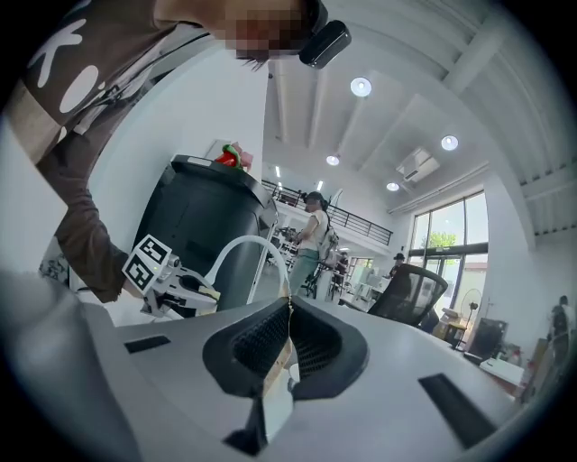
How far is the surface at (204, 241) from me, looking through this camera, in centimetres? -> 40.7 cm
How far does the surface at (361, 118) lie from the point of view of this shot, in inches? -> 108.4 in
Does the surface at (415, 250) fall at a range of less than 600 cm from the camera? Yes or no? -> yes
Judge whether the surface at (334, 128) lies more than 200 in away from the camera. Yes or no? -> no
